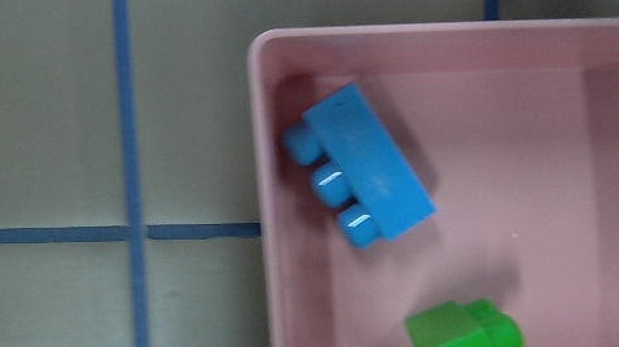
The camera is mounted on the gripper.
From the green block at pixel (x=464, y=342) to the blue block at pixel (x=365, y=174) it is 11.4cm.
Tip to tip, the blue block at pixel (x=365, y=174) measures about 9.6cm.
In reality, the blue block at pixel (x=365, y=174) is 5.7cm wide.
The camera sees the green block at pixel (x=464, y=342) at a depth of 34.8cm.
